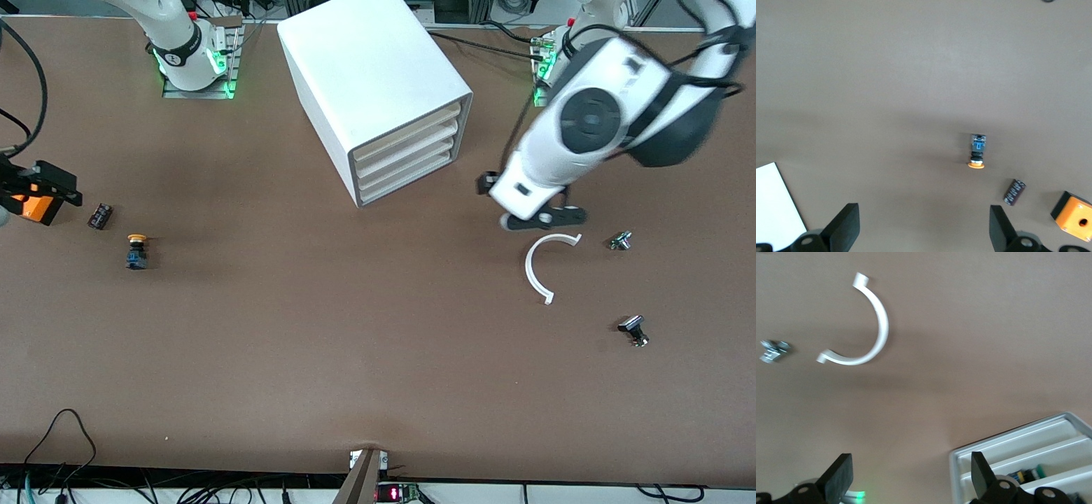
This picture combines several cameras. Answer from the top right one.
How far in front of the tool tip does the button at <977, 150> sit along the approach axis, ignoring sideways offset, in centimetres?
36 centimetres

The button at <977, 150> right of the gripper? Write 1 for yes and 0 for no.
1

